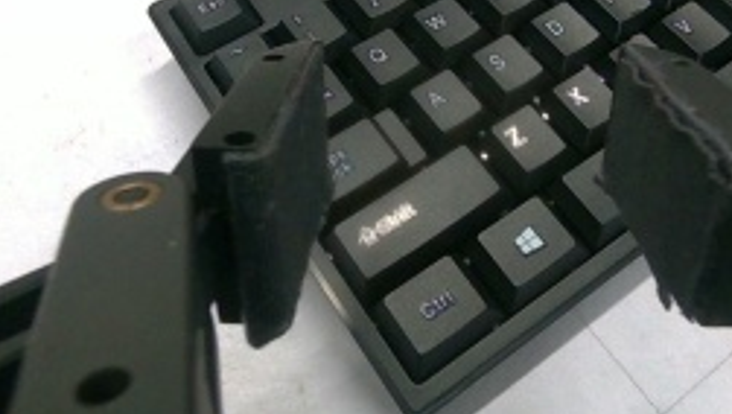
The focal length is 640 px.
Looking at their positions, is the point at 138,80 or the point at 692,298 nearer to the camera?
the point at 692,298

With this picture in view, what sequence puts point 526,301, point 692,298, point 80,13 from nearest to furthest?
point 692,298 → point 526,301 → point 80,13

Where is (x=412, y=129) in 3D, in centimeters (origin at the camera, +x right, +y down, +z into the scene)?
(1.1, -1.9, 15.1)

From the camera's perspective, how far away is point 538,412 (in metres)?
0.135

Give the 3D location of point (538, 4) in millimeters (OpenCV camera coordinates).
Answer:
(45, -53, 159)

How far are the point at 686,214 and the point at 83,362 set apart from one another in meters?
0.072

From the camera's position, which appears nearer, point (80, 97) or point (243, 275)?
point (243, 275)

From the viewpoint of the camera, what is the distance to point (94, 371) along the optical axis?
5.8cm

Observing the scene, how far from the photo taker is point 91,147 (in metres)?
0.175

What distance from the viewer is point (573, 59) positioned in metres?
0.151

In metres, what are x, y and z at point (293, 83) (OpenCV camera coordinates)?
(-0.011, -0.019, 0.095)

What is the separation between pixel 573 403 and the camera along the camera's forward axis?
0.443 feet

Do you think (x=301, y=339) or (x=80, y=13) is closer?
(x=301, y=339)

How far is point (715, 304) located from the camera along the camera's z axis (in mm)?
80

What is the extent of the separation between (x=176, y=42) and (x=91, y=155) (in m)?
0.038

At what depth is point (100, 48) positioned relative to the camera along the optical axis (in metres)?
0.189

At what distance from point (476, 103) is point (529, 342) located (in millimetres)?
56

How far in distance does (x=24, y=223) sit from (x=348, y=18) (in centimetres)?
9.6

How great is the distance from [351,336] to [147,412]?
0.311 feet

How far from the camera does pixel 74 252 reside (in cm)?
7.1

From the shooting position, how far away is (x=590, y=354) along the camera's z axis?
0.456ft

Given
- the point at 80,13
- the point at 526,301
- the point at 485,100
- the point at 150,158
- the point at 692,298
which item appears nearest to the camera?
the point at 692,298
